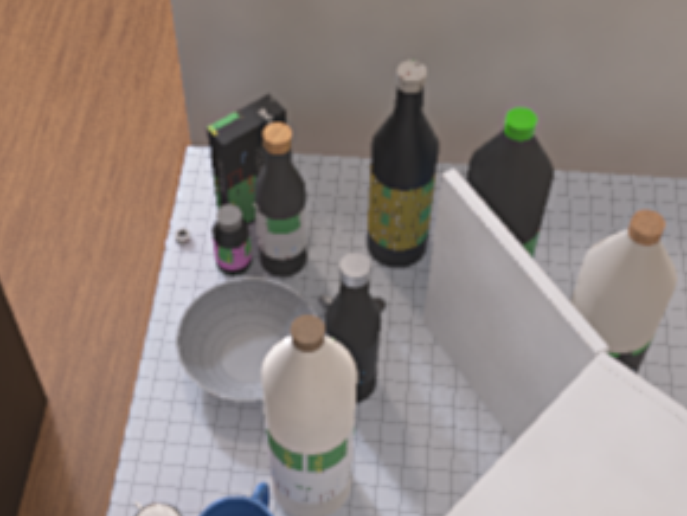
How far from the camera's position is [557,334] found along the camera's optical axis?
1.08 meters

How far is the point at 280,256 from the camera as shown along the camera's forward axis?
1.37 metres

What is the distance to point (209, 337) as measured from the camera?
134.3 cm

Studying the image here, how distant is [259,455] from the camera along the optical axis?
1266 mm

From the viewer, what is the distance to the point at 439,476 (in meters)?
1.26

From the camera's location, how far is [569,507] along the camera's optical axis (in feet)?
3.09

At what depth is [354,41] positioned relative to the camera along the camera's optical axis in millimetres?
1432

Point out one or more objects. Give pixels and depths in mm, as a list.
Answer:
- bottle (356, 323): 1182 mm

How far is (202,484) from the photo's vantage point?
4.080 feet

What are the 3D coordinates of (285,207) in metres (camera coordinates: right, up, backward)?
(-0.067, 0.058, -1.297)
